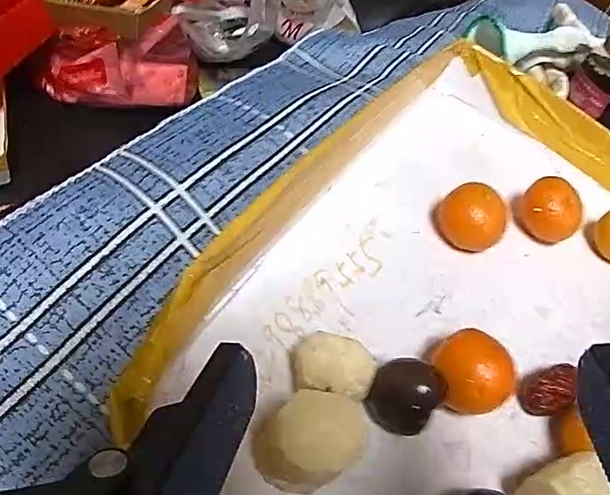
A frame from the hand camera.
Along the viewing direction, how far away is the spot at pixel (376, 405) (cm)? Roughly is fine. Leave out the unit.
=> 18
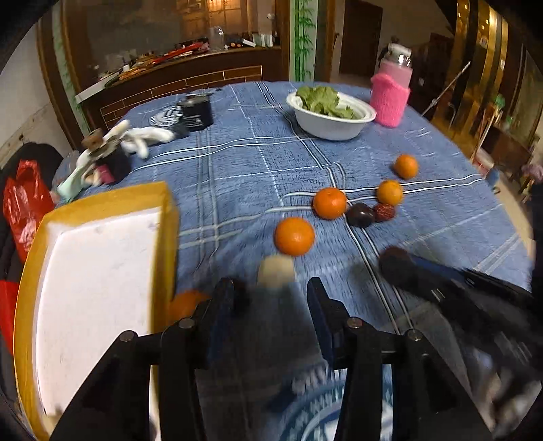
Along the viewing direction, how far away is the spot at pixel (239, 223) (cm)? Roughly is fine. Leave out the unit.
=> 20
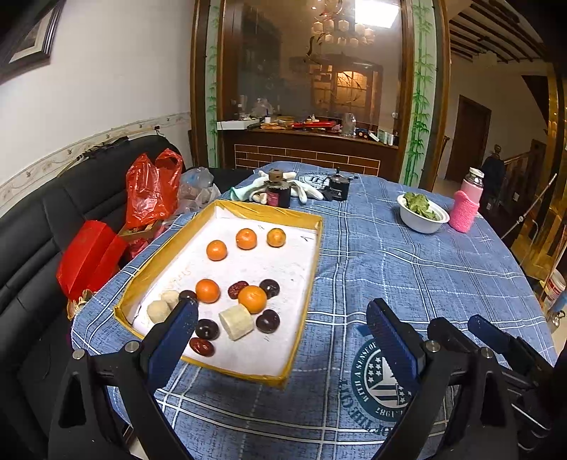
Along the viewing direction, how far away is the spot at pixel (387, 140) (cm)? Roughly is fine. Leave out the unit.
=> 109
